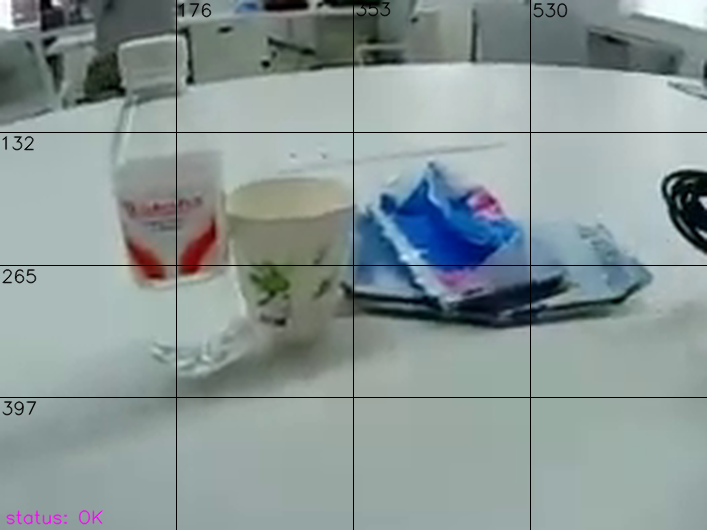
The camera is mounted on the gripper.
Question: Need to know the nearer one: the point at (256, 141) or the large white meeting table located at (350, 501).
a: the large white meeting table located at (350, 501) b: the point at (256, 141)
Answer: a: the large white meeting table located at (350, 501)

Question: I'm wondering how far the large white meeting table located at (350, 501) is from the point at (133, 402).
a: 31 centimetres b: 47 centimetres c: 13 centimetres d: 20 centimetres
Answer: c: 13 centimetres

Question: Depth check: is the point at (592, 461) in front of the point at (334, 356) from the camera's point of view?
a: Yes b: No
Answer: a: Yes

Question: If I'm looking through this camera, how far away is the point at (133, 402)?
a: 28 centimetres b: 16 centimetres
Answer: a: 28 centimetres

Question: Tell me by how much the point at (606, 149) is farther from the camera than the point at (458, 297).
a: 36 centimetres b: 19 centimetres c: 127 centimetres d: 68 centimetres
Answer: a: 36 centimetres

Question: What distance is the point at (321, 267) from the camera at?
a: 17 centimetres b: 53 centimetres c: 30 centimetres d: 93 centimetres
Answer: c: 30 centimetres

